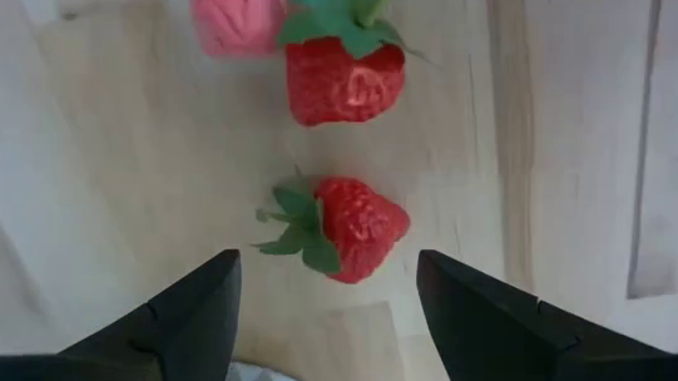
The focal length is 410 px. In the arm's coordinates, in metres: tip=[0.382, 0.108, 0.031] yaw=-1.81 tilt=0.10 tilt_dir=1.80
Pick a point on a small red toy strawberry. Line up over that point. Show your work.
Small red toy strawberry: at (346, 226)
Spot straight below the gripper: (342, 244)
Offset right in the image ≈ 0.001 m
Offset up in the image ≈ 0.005 m
Image right, in the arm's axes = (cos(yaw), sin(yaw)) = (cos(-1.81), sin(-1.81)) = (-0.237, -0.972)
Image up, in the arm's axes = (-sin(yaw), cos(yaw)) = (0.972, -0.237)
Move = offset right · image right + offset up · image up = 0.001 · (-0.237, -0.972) + 0.005 · (0.972, -0.237) = (0.005, -0.002) m
New position = tip + move = (0.382, 0.108) + (0.005, -0.002) = (0.387, 0.106) m
Length of the move = √(0.005² + (-0.002)²) = 0.005 m
Already lined up (within 0.02 m)? 0.005 < 0.02, so yes
